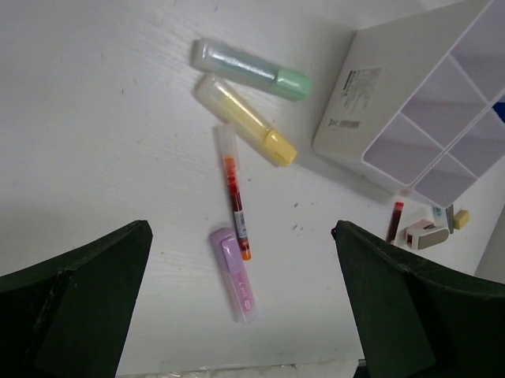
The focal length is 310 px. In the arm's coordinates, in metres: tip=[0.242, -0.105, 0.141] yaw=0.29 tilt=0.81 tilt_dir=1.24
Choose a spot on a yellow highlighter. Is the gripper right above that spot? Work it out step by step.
Yellow highlighter: at (215, 94)
Where the gripper would land: (164, 177)
Offset right in the picture ~ 0.045 m
Offset up in the picture ~ 0.068 m
Picture right, in the arm's axes = (cos(yaw), sin(yaw)) = (cos(0.29), sin(0.29)) = (0.958, 0.286)
Picture up, in the arm's axes = (-sin(yaw), cos(yaw)) = (-0.286, 0.958)
Move = offset right * picture right + offset up * picture up = 0.045 * (0.958, 0.286) + 0.068 * (-0.286, 0.958) = (0.024, 0.078) m
Goal = tip + move = (0.242, -0.105) + (0.024, 0.078) = (0.266, -0.027) m
Length of the move = sqrt(0.024**2 + 0.078**2) = 0.082 m
Lined up (within 0.02 m)? 0.082 >= 0.02, so no
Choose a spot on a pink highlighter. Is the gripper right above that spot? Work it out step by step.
Pink highlighter: at (223, 239)
Where the gripper would land: (164, 177)
Offset right in the picture ~ 0.050 m
Offset up in the picture ~ -0.066 m
Picture right, in the arm's axes = (cos(yaw), sin(yaw)) = (cos(0.29), sin(0.29)) = (0.958, 0.286)
Picture up, in the arm's axes = (-sin(yaw), cos(yaw)) = (-0.286, 0.958)
Move = offset right * picture right + offset up * picture up = 0.050 * (0.958, 0.286) + (-0.066) * (-0.286, 0.958) = (0.067, -0.049) m
Goal = tip + move = (0.242, -0.105) + (0.067, -0.049) = (0.309, -0.154) m
Length of the move = sqrt(0.067**2 + (-0.049)**2) = 0.083 m
Lined up (within 0.02 m)? 0.083 >= 0.02, so no
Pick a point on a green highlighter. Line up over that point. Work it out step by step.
Green highlighter: at (229, 62)
Where the gripper would land: (164, 177)
Offset right in the picture ~ 0.057 m
Offset up in the picture ~ 0.093 m
Picture right, in the arm's axes = (cos(yaw), sin(yaw)) = (cos(0.29), sin(0.29)) = (0.958, 0.286)
Picture up, in the arm's axes = (-sin(yaw), cos(yaw)) = (-0.286, 0.958)
Move = offset right * picture right + offset up * picture up = 0.057 * (0.958, 0.286) + 0.093 * (-0.286, 0.958) = (0.028, 0.105) m
Goal = tip + move = (0.242, -0.105) + (0.028, 0.105) = (0.270, 0.000) m
Length of the move = sqrt(0.028**2 + 0.105**2) = 0.109 m
Lined up before moving (within 0.02 m)? 0.109 >= 0.02, so no
